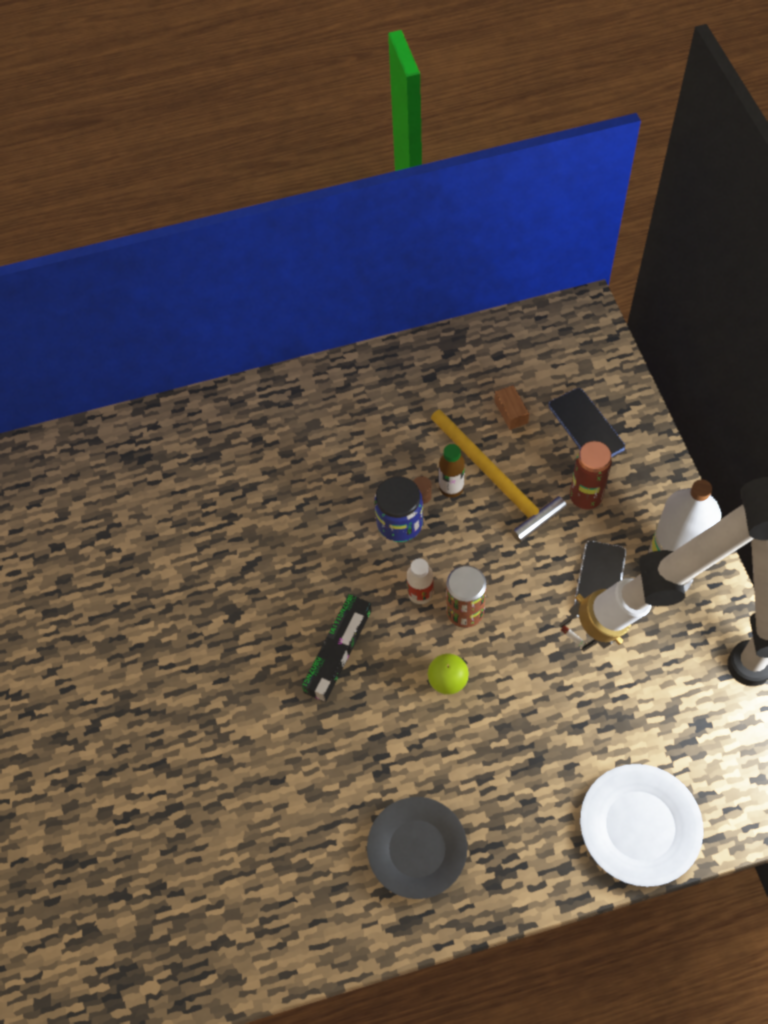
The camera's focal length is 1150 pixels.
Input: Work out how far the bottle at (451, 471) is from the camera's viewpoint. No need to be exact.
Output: 2.1 m
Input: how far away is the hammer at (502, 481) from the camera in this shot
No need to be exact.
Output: 2.1 m
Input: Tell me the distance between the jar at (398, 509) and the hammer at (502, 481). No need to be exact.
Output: 0.2 m
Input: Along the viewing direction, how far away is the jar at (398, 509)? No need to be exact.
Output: 2.0 m
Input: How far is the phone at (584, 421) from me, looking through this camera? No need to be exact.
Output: 2.2 m
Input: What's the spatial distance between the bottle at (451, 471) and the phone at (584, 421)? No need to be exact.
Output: 0.3 m
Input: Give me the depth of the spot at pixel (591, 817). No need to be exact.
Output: 1.8 m
